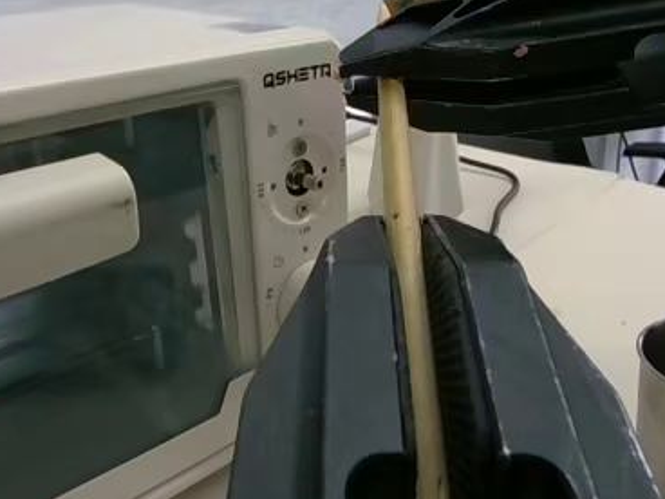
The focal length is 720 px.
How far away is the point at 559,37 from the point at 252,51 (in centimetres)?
15.1

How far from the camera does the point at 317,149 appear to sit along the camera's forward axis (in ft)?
0.897

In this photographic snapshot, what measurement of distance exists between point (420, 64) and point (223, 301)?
17.8 cm

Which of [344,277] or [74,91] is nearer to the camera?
[344,277]

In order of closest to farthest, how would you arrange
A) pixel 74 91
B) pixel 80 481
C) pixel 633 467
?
pixel 633 467
pixel 74 91
pixel 80 481

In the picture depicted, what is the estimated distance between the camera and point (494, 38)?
11.4 centimetres

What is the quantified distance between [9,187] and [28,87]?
0.037 m

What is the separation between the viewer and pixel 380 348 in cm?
6.8

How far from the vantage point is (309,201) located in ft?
0.924

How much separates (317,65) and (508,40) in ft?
0.513

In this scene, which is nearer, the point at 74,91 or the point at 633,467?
the point at 633,467

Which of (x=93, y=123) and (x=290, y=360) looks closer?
(x=290, y=360)

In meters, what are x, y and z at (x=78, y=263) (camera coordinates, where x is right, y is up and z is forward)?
(-0.065, -0.003, 0.183)

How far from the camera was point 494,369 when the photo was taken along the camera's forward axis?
0.065 metres

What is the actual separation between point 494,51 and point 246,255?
182 mm

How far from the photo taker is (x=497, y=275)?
0.076 metres

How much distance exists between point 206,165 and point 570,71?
15.8 centimetres

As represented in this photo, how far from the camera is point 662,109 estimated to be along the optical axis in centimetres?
12.4

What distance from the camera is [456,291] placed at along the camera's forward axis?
0.075 meters

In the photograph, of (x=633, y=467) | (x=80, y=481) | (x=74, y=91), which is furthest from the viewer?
(x=80, y=481)

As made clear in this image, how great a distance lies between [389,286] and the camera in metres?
0.075

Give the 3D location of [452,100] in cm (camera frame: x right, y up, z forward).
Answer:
(2.0, 2.6, 12.1)

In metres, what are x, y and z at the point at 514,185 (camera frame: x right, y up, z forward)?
(0.175, 0.062, 0.686)
